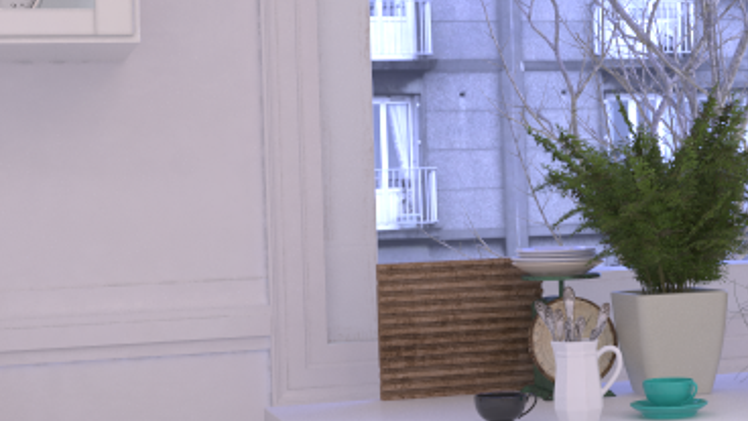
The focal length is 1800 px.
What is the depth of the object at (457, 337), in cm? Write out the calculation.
Edge pixels: (377, 323), (534, 322)
Real span ≈ 27.5 cm
Apparent span = sqrt((534 - 377)^2 + (323 - 322)^2) = 157 px
Distance = focal length * real span / apparent span = 1800 * 27.5 / 157 = 315.3 cm
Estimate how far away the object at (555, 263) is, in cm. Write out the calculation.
Edge pixels: (512, 262), (600, 259)
Real span ≈ 15.4 cm
Apparent span = sqrt((600 - 512)^2 + (262 - 259)^2) = 88 px
Distance = focal length * real span / apparent span = 1800 * 15.4 / 88 = 315.0 cm
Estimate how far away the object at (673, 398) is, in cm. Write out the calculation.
Edge pixels: (631, 404), (705, 404)
Real span ≈ 11.4 cm
Apparent span = 705 - 631 = 74 px
Distance = focal length * real span / apparent span = 1800 * 11.4 / 74 = 277.3 cm
